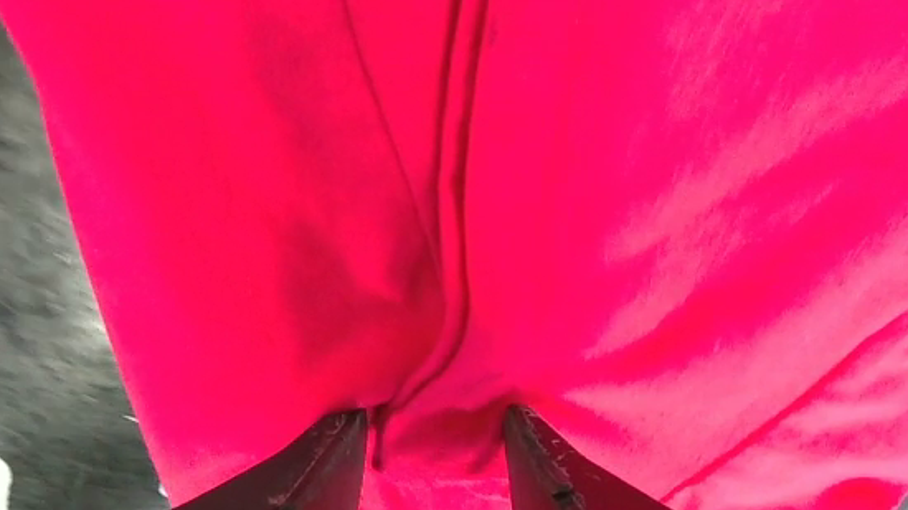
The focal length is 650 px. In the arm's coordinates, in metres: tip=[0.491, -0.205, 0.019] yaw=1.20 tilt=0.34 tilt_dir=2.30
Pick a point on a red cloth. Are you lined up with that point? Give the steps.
Red cloth: at (628, 187)
Where the gripper would land: (430, 417)
Gap right in the image ≈ 0.038 m
Gap up in the image ≈ 0.054 m
Image right, in the arm's axes = (cos(yaw), sin(yaw)) = (cos(1.20), sin(1.20)) = (0.362, 0.932)
Image up, in the arm's axes = (-sin(yaw), cos(yaw)) = (-0.932, 0.362)
Move = gap right · image right + gap up · image up = 0.038 · (0.362, 0.932) + 0.054 · (-0.932, 0.362) = (-0.037, 0.055) m
New position = tip + move = (0.491, -0.205) + (-0.037, 0.055) = (0.454, -0.150) m
Distance to move = √((-0.037)² + 0.055²) = 0.066 m
Lined up (within 0.02 m)? 0.066 ≥ 0.02, so no
